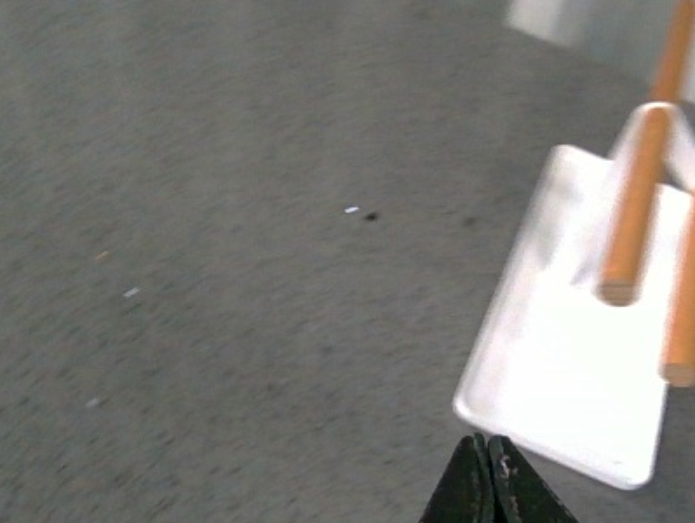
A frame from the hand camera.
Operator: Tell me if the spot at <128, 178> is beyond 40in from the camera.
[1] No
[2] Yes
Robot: 1
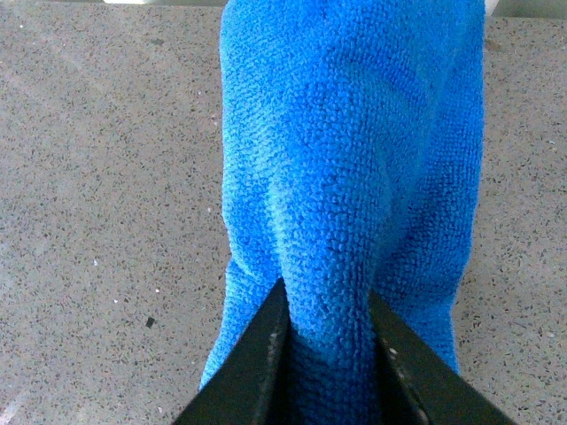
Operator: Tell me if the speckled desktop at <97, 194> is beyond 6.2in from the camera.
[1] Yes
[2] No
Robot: 1
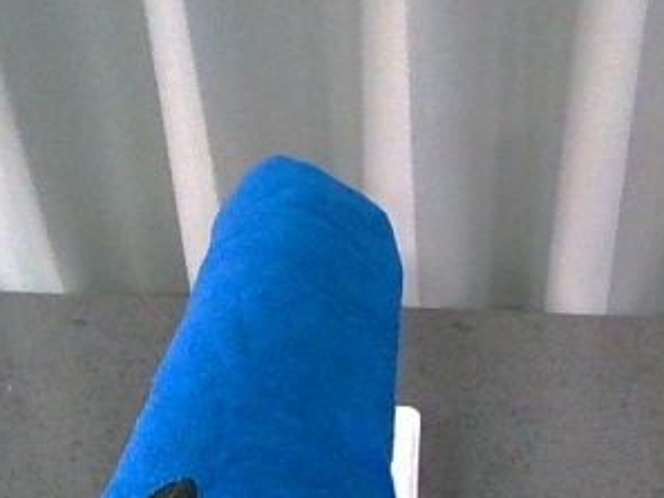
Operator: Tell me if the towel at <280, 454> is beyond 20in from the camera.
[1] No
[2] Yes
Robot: 1
